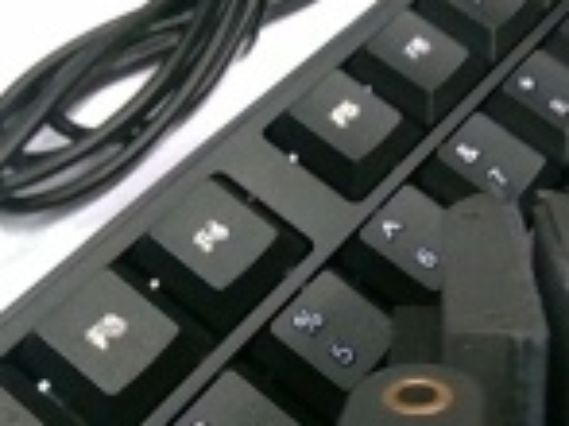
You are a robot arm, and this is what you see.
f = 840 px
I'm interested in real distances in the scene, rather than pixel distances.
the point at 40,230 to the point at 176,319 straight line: 41 mm
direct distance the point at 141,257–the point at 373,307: 33 mm
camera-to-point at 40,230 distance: 148 mm
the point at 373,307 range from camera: 117 mm
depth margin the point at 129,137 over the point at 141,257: 28 mm
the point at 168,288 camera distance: 122 mm
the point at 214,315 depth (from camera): 119 mm
